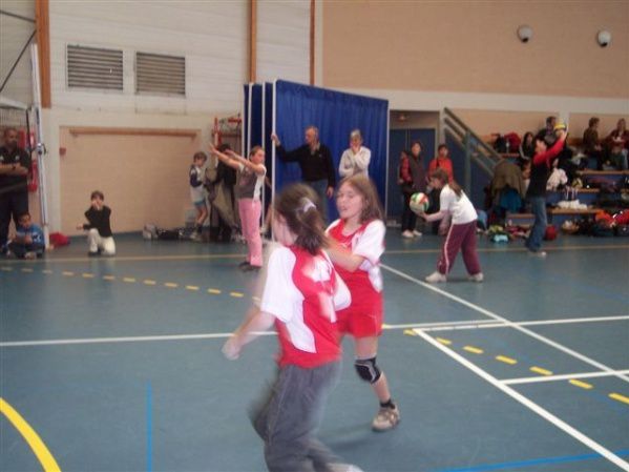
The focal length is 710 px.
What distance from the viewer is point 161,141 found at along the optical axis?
13932 millimetres

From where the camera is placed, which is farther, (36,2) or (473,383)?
(36,2)

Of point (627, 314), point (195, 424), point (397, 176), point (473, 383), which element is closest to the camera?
point (195, 424)

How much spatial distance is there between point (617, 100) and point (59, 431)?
16978 mm

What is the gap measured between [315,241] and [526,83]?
15.3m

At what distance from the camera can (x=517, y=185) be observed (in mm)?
14153

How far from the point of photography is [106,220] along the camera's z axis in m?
11.0

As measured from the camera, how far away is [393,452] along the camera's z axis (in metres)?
3.97

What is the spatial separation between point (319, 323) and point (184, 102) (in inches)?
464

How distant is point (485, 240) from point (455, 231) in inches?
189

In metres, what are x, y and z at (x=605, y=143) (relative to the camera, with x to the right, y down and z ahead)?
(6.83, -2.17, 16.76)

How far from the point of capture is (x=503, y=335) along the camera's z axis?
253 inches

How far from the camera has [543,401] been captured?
4761mm

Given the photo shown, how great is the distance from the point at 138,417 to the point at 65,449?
21.6 inches

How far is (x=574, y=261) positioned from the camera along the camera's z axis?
10833 millimetres

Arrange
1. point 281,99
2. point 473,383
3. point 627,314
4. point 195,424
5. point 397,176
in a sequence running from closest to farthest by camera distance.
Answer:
point 195,424 → point 473,383 → point 627,314 → point 281,99 → point 397,176

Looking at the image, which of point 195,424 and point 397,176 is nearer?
point 195,424

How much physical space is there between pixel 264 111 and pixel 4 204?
4.47 m

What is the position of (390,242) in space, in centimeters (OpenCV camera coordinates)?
(137, 11, 1293)

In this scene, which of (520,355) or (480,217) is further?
(480,217)

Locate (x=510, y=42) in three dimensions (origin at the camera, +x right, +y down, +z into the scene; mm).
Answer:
(4587, -4514, 16684)

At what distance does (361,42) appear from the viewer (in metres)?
15.5

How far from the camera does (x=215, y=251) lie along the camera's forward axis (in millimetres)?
11587
